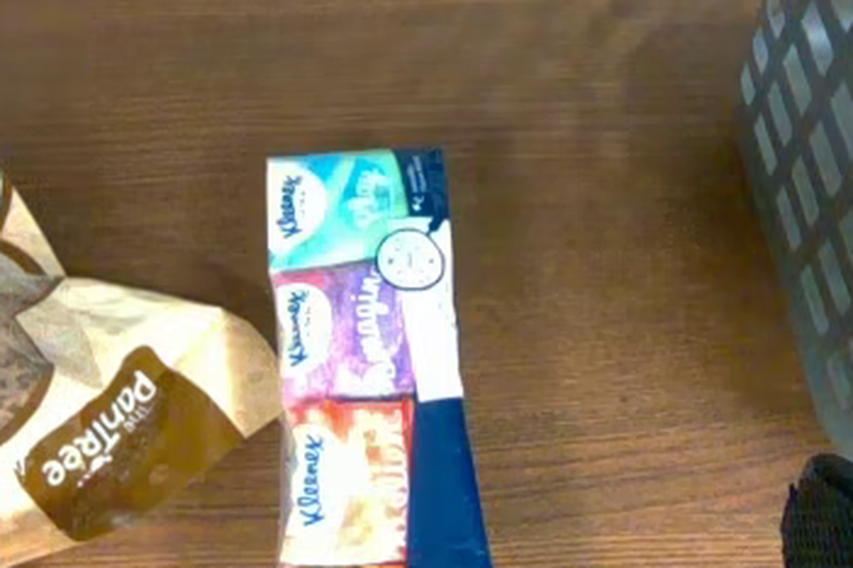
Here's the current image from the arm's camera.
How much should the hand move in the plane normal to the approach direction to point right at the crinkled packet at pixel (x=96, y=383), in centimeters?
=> In gripper coordinates, pointing the fingers straight at the crinkled packet at pixel (x=96, y=383) calls for a shift of 11.6 centimeters to the left and 11.3 centimeters down.
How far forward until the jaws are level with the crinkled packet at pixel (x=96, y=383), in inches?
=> Close to 6.7 inches.
